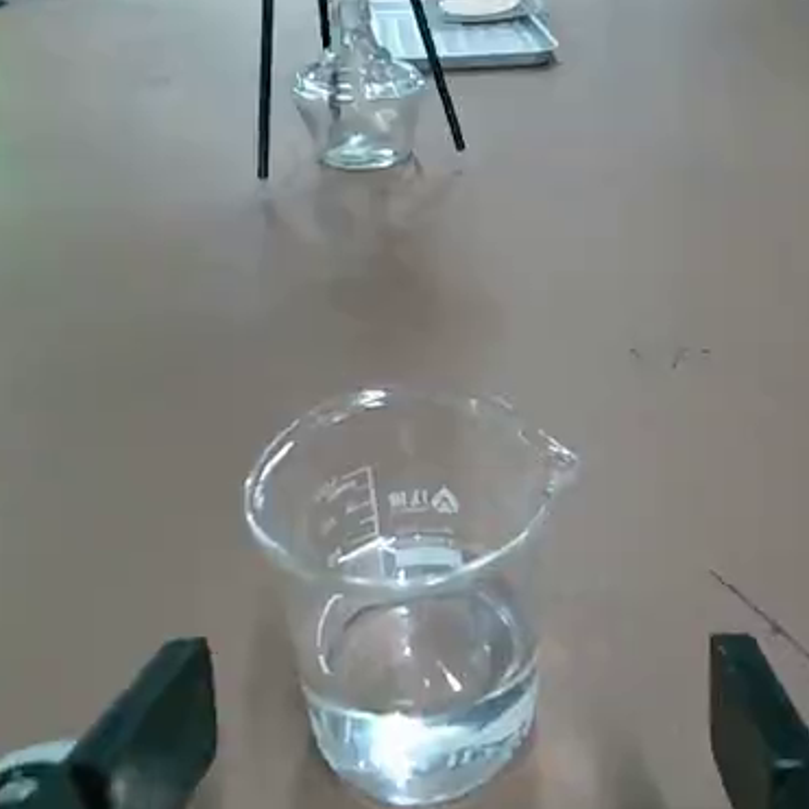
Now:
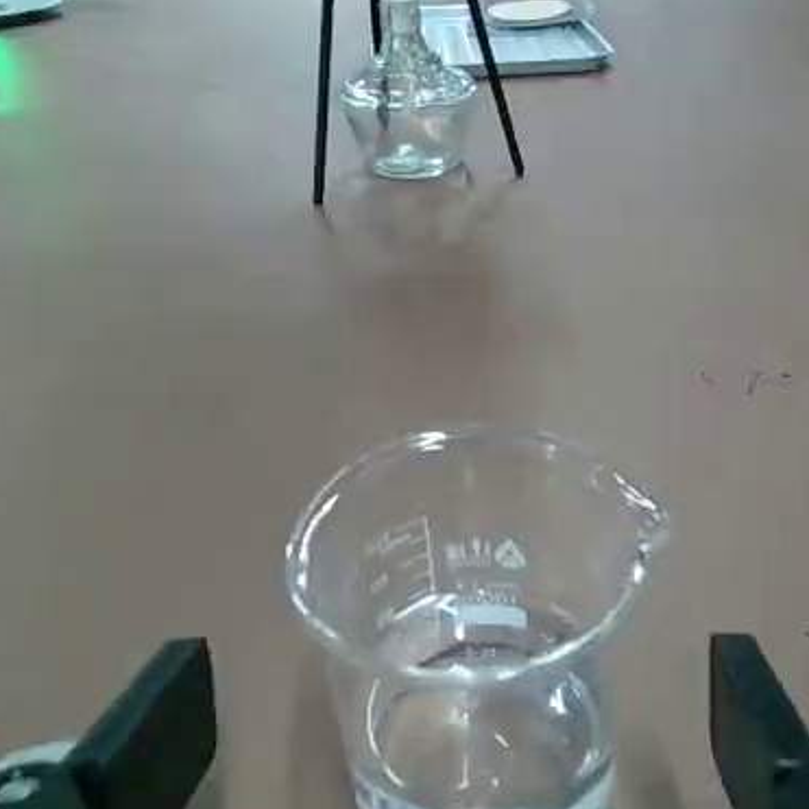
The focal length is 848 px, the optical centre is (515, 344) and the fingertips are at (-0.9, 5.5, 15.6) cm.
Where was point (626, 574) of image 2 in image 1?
[540, 505]
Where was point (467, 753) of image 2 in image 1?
[406, 672]
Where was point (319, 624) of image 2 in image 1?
[273, 545]
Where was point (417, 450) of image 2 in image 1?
[361, 406]
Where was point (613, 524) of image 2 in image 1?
[532, 468]
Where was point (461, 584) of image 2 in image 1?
[402, 530]
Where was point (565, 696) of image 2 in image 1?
[493, 621]
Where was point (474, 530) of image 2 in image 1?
[413, 481]
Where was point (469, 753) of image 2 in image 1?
[408, 672]
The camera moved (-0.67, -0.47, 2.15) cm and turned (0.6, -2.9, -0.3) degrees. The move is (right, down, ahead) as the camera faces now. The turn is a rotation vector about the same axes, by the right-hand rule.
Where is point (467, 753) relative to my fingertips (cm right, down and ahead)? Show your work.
Same point in image 1: (406, 672)
Lens distortion: small
With the camera's turn undone = (406, 672) rotated by (-0.6, 2.9, 0.3) degrees = (447, 680)
Shift in y = 680 − 753 = -73 px
Pixels from centre = 680 − 344 = 336 px
Depth = (focal length × move down − pixels from centre × move ahead) ÷ shift = (848 × (-0.47) − 336 × 2.15) ÷ (-73) = (-398.56 − 722.4) ÷ (-73) = -1120.96 ÷ (-73) = 15.4 cm
Right of the camera = (x − centre x) × depth ÷ focal length = (467 − 515) × 15.4 ÷ 848 = -0.9 cm
Down from the camera = (y − centre y) × depth ÷ focal length = (753 − 344) × 15.4 ÷ 848 = 7.4 cm
Offset = (right, down, depth) − fingertips = (-0.9, 7.4, 15.4) − (-0.9, 5.5, 15.6) = (0.0, 1.9, -0.2) cm
Would closing now pinch that exact spot? no
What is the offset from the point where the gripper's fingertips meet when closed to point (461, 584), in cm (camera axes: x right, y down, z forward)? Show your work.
Same point in image 1: (402, 530)
Lens distortion: small
With the camera's turn undone = (402, 530) rotated by (-0.6, 2.9, 0.3) degrees = (444, 538)
Shift in y = 538 − 584 = -46 px
Pixels from centre = 538 − 344 = 194 px
Depth = (focal length × move down − pixels from centre × move ahead) ÷ shift = (848 × (-0.47) − 194 × 2.15) ÷ (-46) = (-398.56 − 417.1) ÷ (-46) = -815.66 ÷ (-46) = 17.7 cm
Right of the camera = (x − centre x) × depth ÷ focal length = (461 − 515) × 17.7 ÷ 848 = -1.1 cm
Down from the camera = (y − centre y) × depth ÷ focal length = (584 − 344) × 17.7 ÷ 848 = 5.0 cm
Offset = (right, down, depth) − fingertips = (-1.1, 5.0, 17.7) − (-0.9, 5.5, 15.6) = (-0.2, -0.5, 2.1) cm
Would closing now pinch that exact spot? no
